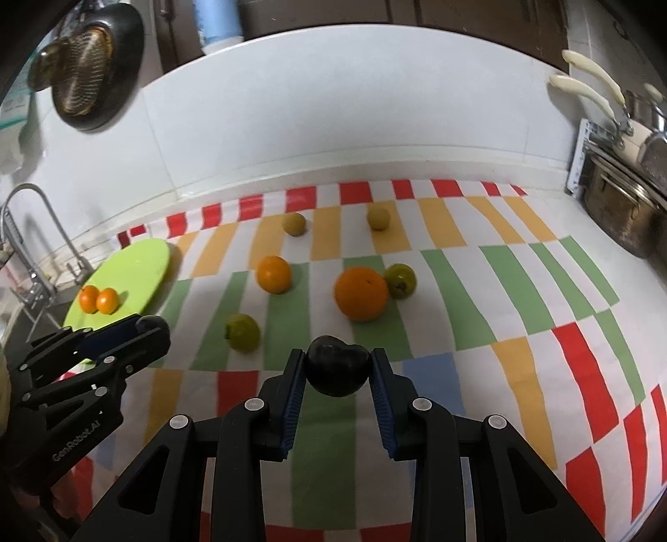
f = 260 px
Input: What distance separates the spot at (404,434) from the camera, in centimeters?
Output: around 6.6 centimeters
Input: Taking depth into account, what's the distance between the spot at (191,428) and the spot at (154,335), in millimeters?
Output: around 100 millimeters
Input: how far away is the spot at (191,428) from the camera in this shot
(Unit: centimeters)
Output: around 5.9 centimeters
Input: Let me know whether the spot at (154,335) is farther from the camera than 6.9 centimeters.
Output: yes
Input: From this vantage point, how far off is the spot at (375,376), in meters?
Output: around 0.098 meters
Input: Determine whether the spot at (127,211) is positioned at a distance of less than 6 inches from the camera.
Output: no
